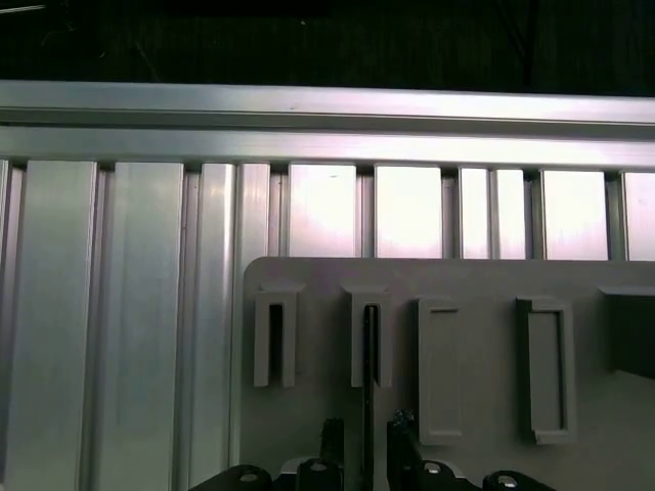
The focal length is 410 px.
What's the camera's distance to the spot at pixel (533, 305)? -> 0.169 metres
Based on this photo, what's the distance between the spot at pixel (407, 167) and the spot at pixel (417, 23)? -> 1.035 metres
Which one's further back, the spot at pixel (263, 264) or the spot at pixel (346, 40)? -> the spot at pixel (346, 40)
The spot at pixel (40, 98) and the spot at pixel (417, 23): which is further from the camera? -> the spot at pixel (417, 23)
